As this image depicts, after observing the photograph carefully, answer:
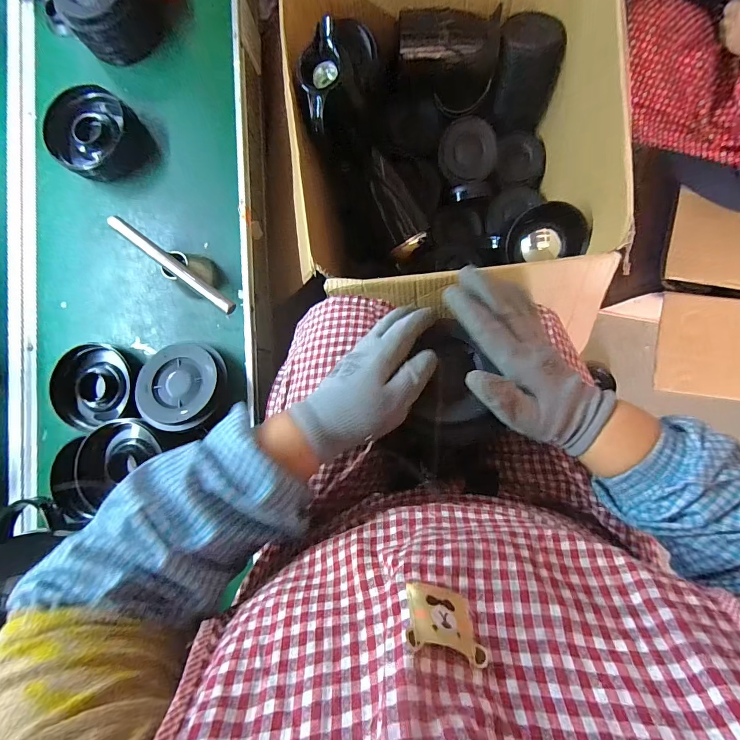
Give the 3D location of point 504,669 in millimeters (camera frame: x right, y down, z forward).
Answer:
(68, 152, 184)

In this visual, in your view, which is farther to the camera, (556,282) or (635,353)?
(635,353)

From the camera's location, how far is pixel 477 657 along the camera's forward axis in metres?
0.18

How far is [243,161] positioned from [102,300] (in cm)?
30.1

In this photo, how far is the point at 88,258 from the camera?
560 millimetres

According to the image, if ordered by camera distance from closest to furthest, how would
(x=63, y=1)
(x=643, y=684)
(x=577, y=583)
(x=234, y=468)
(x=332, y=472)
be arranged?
1. (x=643, y=684)
2. (x=577, y=583)
3. (x=234, y=468)
4. (x=332, y=472)
5. (x=63, y=1)

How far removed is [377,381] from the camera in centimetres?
28.5

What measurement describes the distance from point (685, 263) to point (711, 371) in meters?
0.25

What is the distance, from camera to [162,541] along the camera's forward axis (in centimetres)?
23.8

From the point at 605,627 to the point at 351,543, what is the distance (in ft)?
0.50

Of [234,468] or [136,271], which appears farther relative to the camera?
[136,271]

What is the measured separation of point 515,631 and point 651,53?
1.00 m

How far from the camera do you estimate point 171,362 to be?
49.1 cm

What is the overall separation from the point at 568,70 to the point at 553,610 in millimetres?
890

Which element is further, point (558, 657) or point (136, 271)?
point (136, 271)

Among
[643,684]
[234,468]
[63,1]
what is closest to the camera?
[643,684]

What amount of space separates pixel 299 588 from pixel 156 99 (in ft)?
2.34

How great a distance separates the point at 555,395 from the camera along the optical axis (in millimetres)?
288

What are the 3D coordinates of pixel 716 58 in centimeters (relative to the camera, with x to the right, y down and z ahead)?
(61.4, -55.3, 64.6)

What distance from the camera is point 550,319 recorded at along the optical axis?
41.7cm

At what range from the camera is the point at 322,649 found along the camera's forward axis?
0.651ft

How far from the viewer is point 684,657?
17.3cm

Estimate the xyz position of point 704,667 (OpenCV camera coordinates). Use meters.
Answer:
(0.152, 0.135, 0.166)
